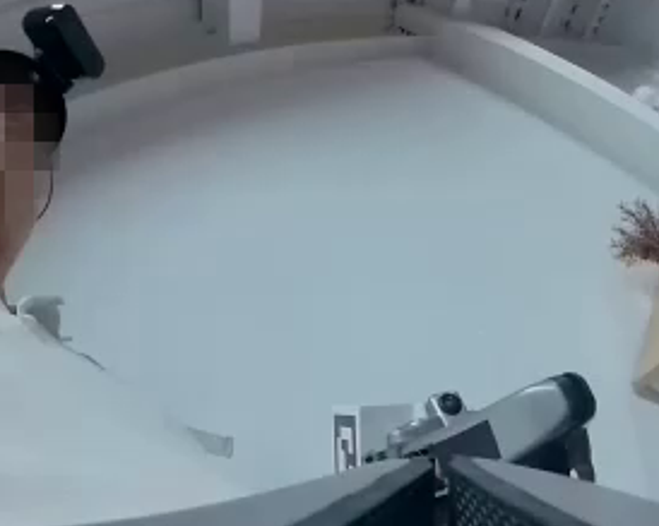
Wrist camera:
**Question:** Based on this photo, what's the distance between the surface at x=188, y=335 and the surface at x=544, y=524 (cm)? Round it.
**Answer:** 75cm.

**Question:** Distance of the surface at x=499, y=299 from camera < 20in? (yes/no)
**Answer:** No.

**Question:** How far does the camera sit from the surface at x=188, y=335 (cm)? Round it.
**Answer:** 73cm.

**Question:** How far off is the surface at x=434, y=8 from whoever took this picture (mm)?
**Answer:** 2225mm.

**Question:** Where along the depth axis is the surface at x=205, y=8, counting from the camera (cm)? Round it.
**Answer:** 152cm.

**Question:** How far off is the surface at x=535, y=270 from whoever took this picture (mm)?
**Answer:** 912mm.

